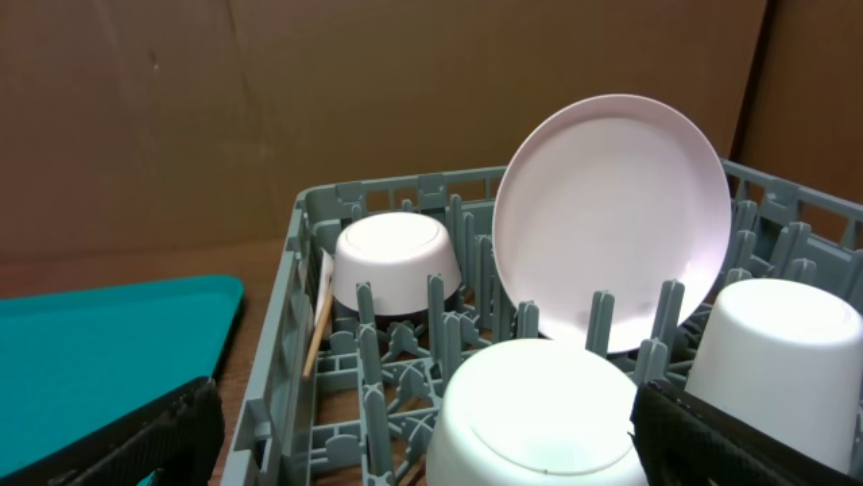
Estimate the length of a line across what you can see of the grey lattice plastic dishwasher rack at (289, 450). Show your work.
True size ~ 17.0 cm
Opposite edges: (263, 328), (536, 324)
Size in the image = sqrt((536 - 263)**2 + (328 - 324)**2) = 273 px
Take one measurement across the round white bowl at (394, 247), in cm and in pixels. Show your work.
True size ~ 10.0 cm
Opposite edges: (336, 263), (456, 263)
Size in the image = 456 - 336 = 120 px
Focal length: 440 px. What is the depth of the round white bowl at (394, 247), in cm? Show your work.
Distance = focal length * true size / size in the image = 440 * 10.0 / 120 = 36.7 cm
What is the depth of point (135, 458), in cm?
6.8
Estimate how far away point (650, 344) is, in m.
0.248
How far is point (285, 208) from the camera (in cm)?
60.0
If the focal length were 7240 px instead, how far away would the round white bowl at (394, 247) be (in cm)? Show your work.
Distance = focal length * true size / size in the image = 7240 * 10.0 / 120 = 603.3 cm
